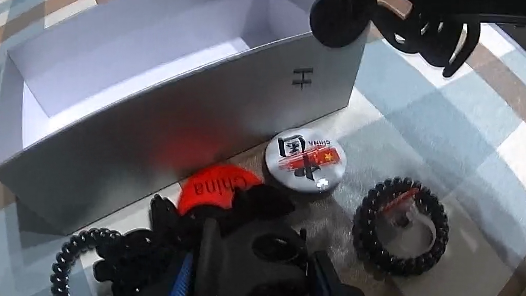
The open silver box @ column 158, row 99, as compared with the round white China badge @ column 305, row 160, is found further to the left in the image.
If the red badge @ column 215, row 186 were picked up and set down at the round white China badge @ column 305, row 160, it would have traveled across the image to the right.
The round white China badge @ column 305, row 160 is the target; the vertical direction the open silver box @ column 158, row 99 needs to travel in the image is down.
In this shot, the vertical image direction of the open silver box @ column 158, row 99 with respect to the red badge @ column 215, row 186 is up.
